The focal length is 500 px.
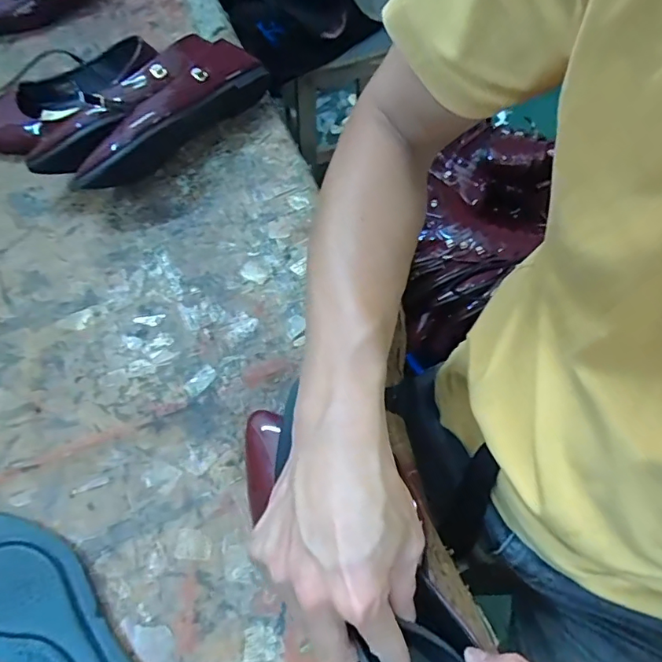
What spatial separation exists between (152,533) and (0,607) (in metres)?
0.109

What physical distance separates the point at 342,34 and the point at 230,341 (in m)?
0.700

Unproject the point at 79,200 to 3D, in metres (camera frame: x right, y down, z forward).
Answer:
(-0.271, -0.141, 0.533)

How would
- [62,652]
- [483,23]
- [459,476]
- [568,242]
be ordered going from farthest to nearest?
[459,476] → [62,652] → [568,242] → [483,23]

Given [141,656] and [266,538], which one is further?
[141,656]

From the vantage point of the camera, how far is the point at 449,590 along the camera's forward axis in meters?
0.367

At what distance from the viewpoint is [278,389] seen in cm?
42.4

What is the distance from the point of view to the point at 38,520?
39.0 cm

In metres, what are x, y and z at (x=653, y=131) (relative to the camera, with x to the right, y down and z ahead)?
(0.132, -0.082, 0.203)

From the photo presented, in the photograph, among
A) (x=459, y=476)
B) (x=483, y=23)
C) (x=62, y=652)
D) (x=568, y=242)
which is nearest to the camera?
(x=483, y=23)

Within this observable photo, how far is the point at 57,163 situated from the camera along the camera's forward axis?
0.504 m

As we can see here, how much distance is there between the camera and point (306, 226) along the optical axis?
0.495 m

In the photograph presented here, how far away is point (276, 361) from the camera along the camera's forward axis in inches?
16.91

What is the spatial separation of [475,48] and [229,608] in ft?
1.285

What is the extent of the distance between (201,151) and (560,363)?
44.0cm

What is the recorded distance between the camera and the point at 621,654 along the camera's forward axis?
41.0cm

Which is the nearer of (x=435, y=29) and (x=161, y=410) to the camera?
(x=435, y=29)

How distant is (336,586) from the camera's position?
10.02 inches

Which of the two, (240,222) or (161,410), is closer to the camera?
(161,410)

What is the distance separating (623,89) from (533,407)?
22.1 cm

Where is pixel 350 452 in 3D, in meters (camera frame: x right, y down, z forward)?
(0.011, 0.067, 0.275)

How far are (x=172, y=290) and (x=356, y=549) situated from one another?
12.12 inches

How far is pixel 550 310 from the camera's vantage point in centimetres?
32.1
